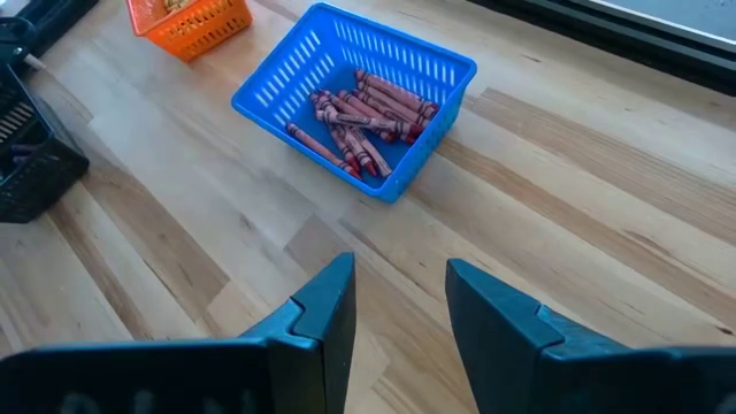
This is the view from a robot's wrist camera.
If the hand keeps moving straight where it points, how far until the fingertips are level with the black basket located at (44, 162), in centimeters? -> ~24 cm.
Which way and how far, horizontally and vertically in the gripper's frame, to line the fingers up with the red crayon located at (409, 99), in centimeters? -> Right: 2 cm and up: 3 cm.
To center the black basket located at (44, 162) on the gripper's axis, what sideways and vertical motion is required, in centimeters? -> Left: 32 cm and down: 3 cm.
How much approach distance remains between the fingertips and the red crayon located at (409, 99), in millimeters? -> ~215 mm.
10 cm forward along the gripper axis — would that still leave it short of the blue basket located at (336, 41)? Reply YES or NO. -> YES.
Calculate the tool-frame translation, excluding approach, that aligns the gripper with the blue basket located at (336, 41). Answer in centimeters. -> Left: 5 cm and up: 8 cm.
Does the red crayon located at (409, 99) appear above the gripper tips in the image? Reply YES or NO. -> YES.
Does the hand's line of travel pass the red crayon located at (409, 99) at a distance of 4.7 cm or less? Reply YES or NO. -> YES.
